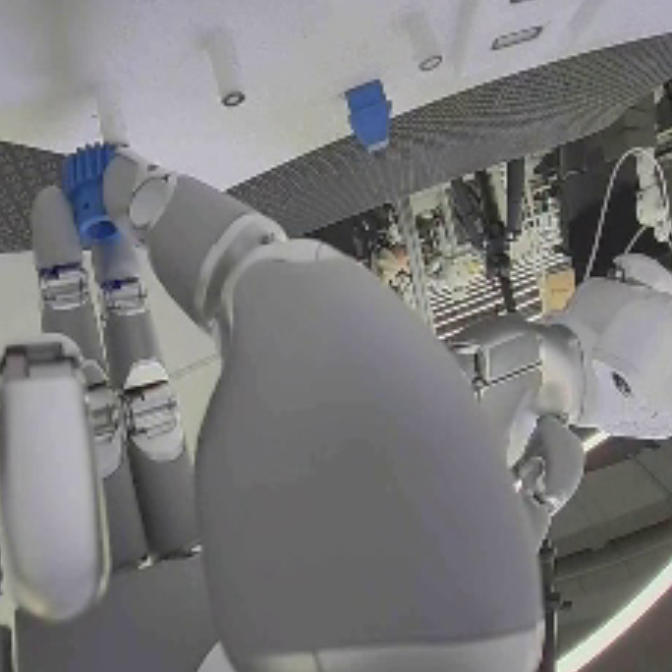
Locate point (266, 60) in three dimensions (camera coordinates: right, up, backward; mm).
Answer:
(-22, 82, -133)

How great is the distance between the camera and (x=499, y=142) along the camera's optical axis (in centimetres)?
43.4

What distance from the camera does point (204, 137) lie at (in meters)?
0.175

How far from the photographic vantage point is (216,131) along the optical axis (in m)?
0.174

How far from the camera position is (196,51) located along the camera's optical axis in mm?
110

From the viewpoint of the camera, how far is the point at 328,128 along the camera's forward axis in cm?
22.6

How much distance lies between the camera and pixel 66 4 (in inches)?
2.63

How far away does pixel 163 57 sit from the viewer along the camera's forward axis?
0.346ft

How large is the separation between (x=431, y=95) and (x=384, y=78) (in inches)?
2.16

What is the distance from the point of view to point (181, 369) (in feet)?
4.023

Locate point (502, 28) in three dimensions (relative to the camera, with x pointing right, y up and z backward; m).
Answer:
(0.078, 0.102, -0.150)

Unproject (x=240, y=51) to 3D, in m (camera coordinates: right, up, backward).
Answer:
(-0.029, 0.078, -0.121)

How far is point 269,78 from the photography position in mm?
147
